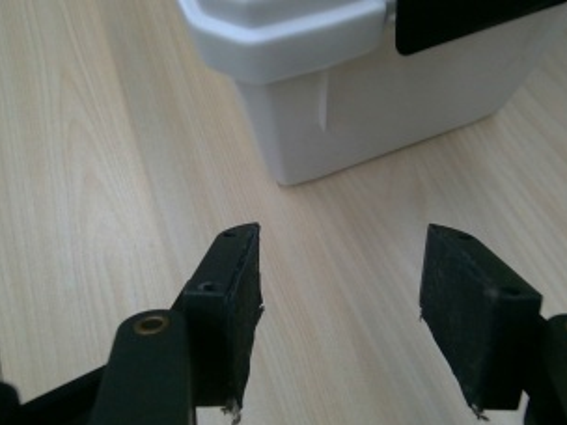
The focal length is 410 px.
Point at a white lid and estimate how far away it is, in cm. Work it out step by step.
Pixel: (267, 41)
Edges: (196, 41), (377, 41)
Apparent size = 377 - 196 = 181 px
True size: about 5.7 cm
Depth = focal length * true size / apparent size = 410 * 5.7 / 181 = 12.9 cm
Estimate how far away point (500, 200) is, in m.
0.244
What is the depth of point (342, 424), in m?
0.207
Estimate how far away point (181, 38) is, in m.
0.284
